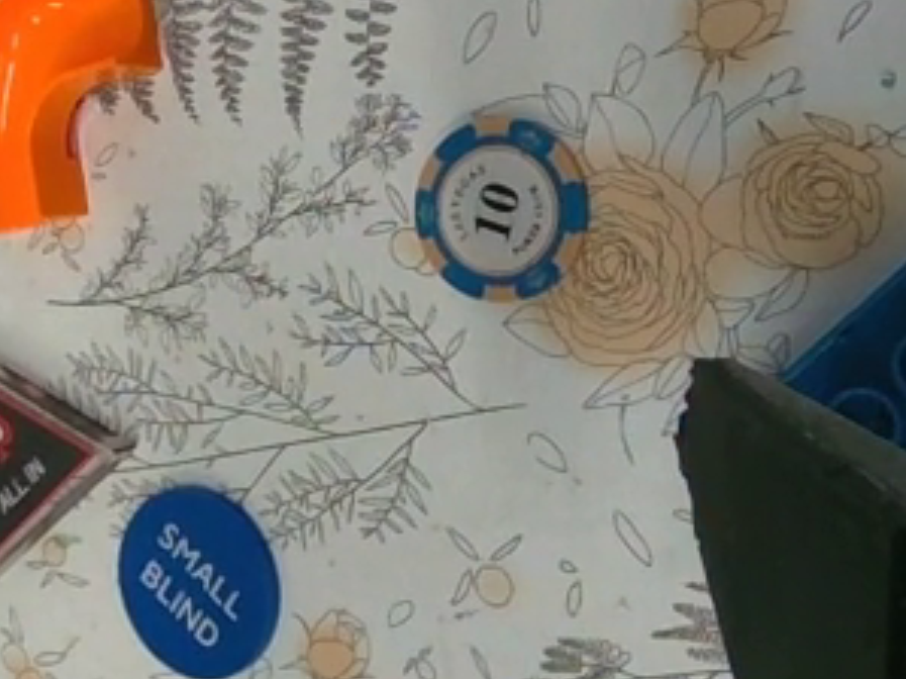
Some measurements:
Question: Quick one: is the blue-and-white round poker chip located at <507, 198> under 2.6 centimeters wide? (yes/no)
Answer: No.

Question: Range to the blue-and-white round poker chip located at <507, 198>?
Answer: Roughly 28.3 centimeters.

